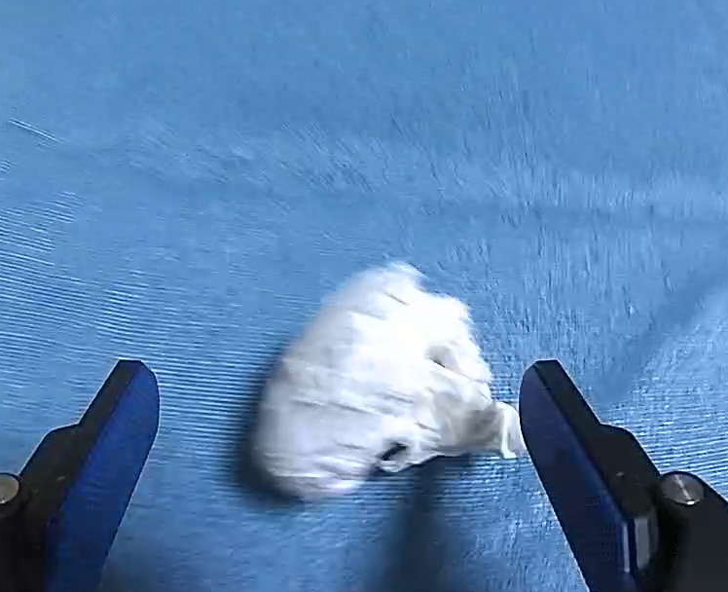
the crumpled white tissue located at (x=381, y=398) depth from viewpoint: 5.0 inches.
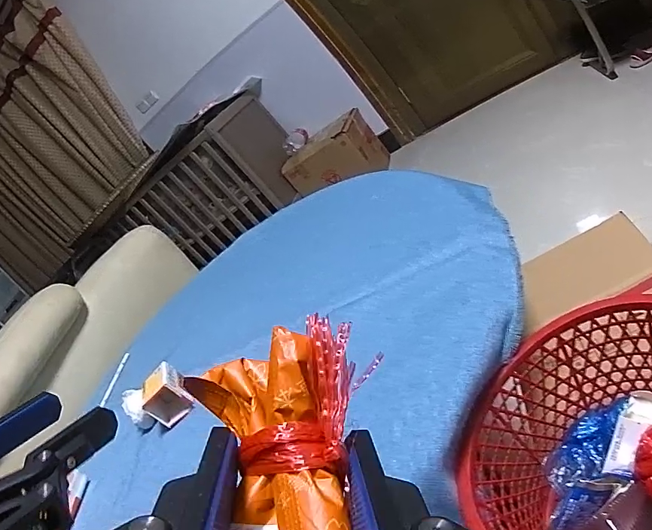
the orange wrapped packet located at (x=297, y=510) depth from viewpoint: 3.5 inches.
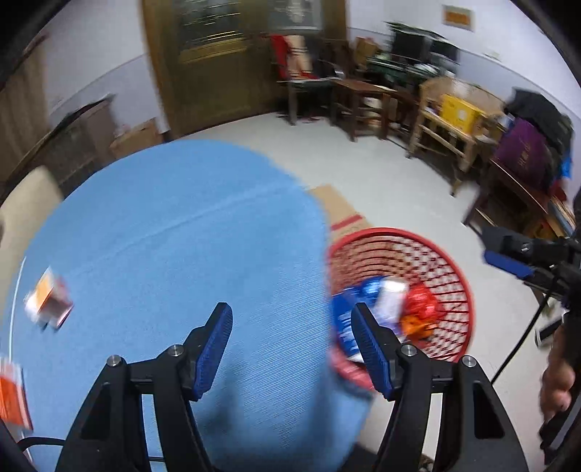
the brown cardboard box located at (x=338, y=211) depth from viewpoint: 20.7 inches.
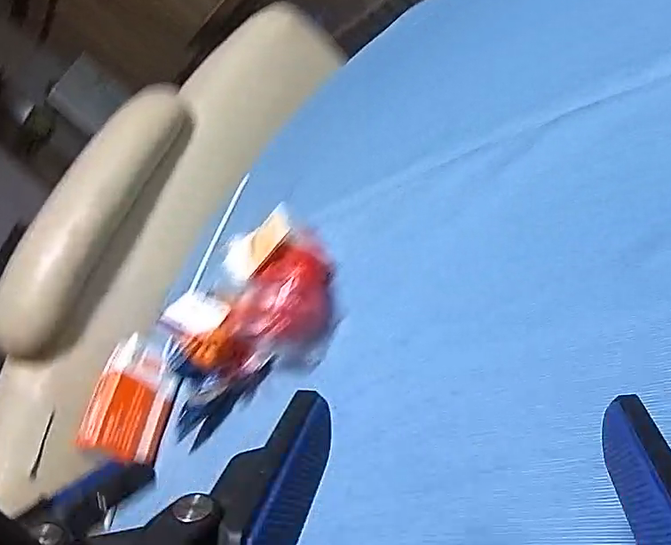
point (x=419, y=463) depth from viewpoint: 10.3 inches.
